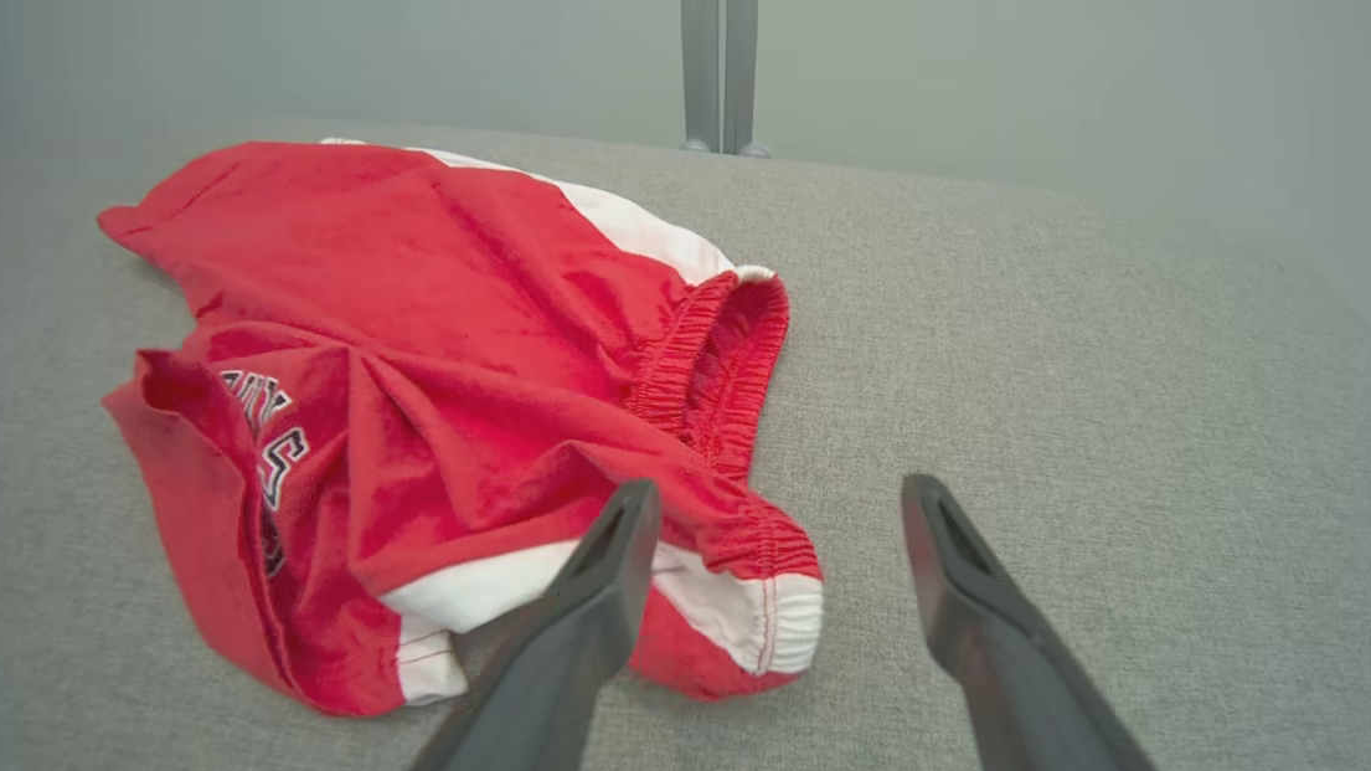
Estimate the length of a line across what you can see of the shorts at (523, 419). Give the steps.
Real size ≈ 21.3 cm
Edges: (123, 438), (762, 408)
Apparent size = √((762 − 123)² + (438 − 408)²) = 640 px
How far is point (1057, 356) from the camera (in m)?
0.284
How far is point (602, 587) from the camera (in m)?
0.084
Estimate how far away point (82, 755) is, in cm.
16.4
